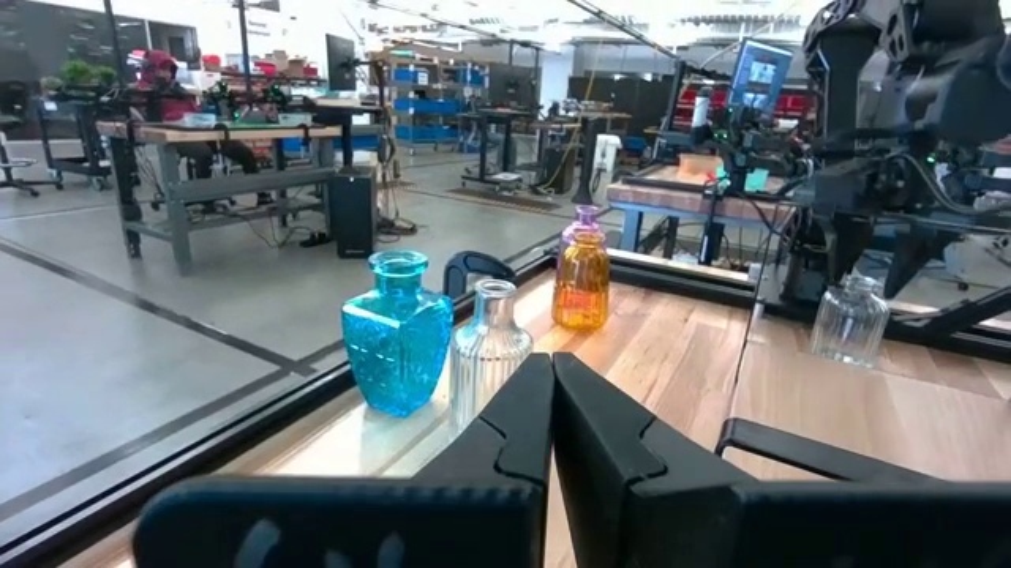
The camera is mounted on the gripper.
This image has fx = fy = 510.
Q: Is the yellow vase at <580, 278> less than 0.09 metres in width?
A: yes
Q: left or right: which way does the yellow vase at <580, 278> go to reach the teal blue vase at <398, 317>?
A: left
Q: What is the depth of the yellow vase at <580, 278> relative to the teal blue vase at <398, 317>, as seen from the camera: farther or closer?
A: farther
